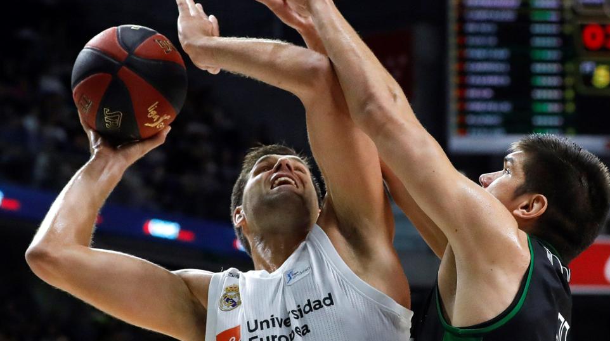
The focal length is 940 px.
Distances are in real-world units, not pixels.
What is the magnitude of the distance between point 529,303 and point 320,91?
35.4 inches

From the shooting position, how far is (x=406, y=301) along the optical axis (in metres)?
2.89

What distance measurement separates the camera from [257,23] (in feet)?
55.7

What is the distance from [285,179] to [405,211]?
425mm

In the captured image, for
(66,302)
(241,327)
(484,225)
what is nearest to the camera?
(484,225)

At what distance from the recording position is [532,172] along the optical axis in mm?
2523

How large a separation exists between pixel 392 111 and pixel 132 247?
11.0 meters

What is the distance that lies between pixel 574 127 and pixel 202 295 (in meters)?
7.38

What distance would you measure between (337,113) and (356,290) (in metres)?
0.54

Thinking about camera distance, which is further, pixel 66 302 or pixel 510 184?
pixel 66 302

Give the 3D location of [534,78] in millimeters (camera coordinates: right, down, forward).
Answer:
(2420, -965, 9818)

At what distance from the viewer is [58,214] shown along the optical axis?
3.08m

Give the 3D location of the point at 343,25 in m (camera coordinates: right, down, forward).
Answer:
(0.11, -0.42, 2.73)

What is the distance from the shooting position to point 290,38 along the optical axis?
1412cm

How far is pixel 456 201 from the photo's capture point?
7.39 ft

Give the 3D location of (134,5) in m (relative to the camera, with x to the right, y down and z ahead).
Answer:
(-3.18, -3.07, 17.53)

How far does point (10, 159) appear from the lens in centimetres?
1162

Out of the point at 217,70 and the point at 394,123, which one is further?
the point at 217,70

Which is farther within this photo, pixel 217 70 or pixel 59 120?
pixel 59 120

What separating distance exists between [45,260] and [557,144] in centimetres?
159

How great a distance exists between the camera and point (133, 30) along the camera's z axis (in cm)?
336

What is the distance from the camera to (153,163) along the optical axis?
13.9 m

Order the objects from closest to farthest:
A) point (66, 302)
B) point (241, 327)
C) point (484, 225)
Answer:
point (484, 225) < point (241, 327) < point (66, 302)
